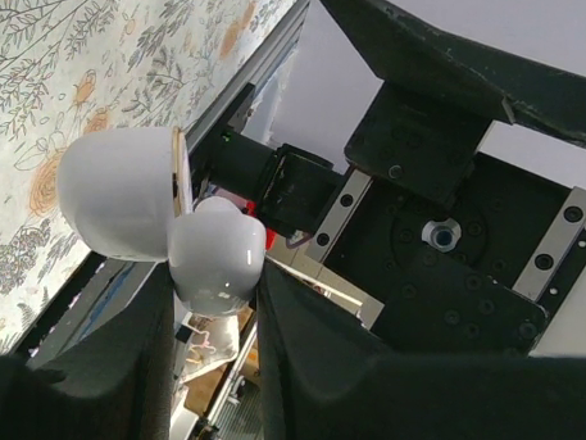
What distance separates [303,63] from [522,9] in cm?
30.8

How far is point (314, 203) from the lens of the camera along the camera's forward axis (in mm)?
554

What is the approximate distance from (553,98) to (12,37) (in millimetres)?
203

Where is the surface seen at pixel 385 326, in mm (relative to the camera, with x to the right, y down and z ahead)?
(35, 41, 222)

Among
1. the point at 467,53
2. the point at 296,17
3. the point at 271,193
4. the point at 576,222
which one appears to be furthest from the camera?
the point at 296,17

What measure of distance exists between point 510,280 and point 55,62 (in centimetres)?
21.7

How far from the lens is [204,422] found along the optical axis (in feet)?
3.828

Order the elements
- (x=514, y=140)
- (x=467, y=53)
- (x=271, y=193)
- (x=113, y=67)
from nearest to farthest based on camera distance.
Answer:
(x=467, y=53) → (x=113, y=67) → (x=271, y=193) → (x=514, y=140)

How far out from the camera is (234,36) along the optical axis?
1.649ft

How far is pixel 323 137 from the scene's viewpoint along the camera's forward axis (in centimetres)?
93.5

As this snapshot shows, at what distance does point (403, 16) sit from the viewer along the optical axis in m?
0.178

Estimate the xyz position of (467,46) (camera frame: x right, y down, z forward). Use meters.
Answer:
(0.057, -0.058, 0.188)

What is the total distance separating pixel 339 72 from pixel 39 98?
0.655m

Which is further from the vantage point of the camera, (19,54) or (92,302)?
(92,302)

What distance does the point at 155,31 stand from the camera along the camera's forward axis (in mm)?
336

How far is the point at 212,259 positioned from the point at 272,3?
1.743 feet

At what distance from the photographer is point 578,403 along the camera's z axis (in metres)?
0.035

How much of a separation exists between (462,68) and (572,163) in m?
0.708

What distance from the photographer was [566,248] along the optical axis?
20.7 cm

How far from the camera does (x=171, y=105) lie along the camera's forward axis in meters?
0.426

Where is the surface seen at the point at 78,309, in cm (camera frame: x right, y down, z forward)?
(-17.2, 7.2, 42.7)

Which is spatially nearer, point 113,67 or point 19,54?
point 19,54

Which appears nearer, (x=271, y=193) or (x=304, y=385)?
(x=304, y=385)
